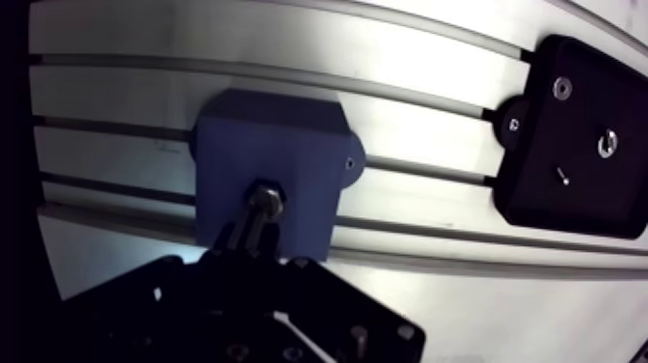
Is it point column 525, row 200 or the black tray at pixel column 579, row 105 that's closer to the camera?
The black tray at pixel column 579, row 105.
Please tell me the depth of point column 593, row 304 as seen from the camera.
322 mm.
Compute the norm of the vector from the black tray at pixel column 579, row 105 to point column 525, row 200.
90 mm.
Is point column 168, row 24 at a shallower depth than point column 96, row 249? Answer yes or no.
Yes.
What's the distance from my viewpoint to point column 105, row 252?
271 mm.
How much is the distance from point column 140, row 108 to point column 593, row 304?
483 mm.
